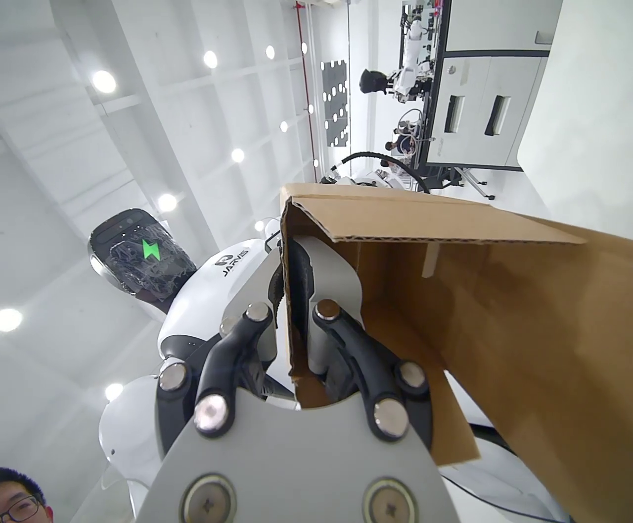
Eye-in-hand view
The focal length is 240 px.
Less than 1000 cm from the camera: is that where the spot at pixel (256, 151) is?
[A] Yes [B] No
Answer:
A
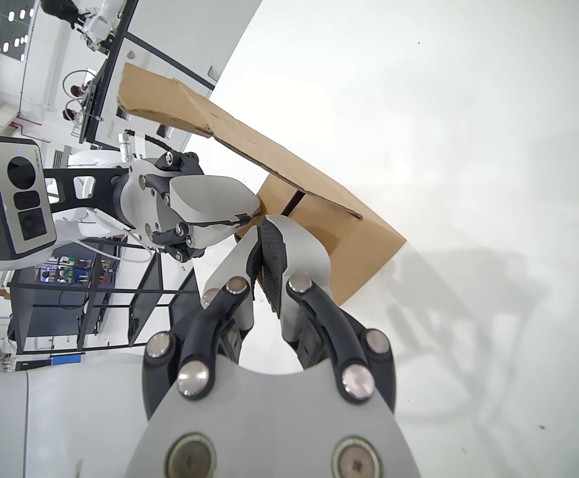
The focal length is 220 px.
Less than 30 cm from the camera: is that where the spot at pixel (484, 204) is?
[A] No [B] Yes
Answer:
B
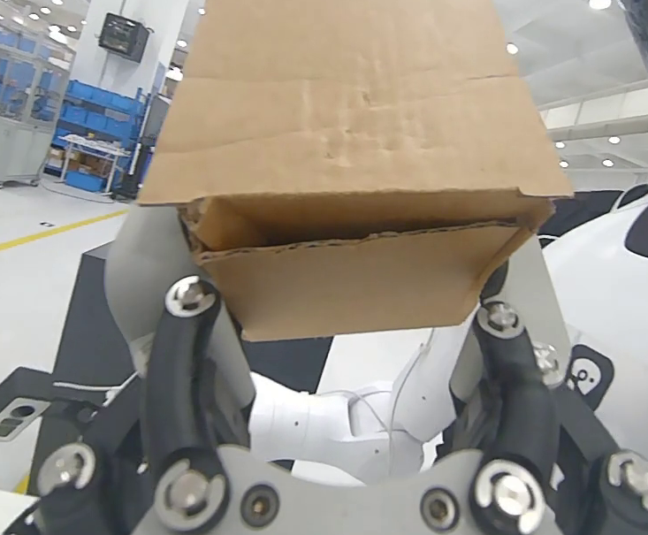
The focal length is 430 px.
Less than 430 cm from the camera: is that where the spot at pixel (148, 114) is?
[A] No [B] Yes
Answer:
A
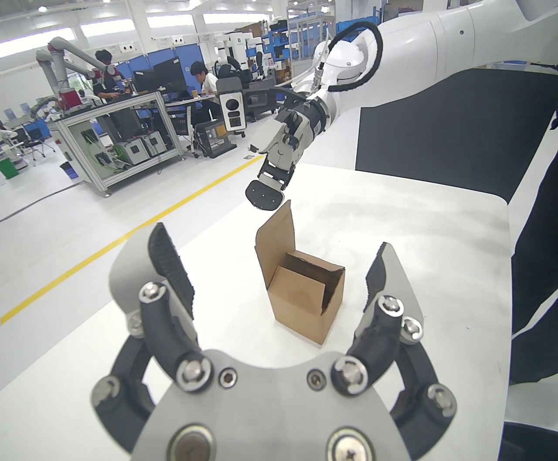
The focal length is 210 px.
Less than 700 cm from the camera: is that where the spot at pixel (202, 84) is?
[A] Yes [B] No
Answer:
A
